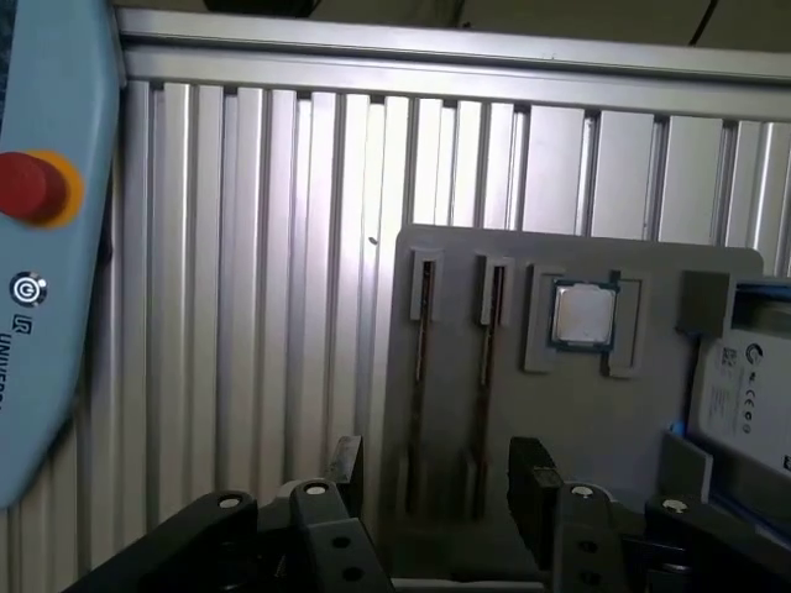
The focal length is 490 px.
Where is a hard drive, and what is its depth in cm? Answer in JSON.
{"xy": [742, 391], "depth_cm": 23.5}
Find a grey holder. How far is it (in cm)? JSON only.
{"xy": [580, 433], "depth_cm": 27.6}
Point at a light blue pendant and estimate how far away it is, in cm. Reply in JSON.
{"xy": [48, 247], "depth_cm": 23.4}
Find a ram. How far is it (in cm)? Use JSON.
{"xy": [424, 372], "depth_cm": 26.9}
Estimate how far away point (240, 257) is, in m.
0.27
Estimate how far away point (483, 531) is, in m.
0.28
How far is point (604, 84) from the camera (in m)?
0.27
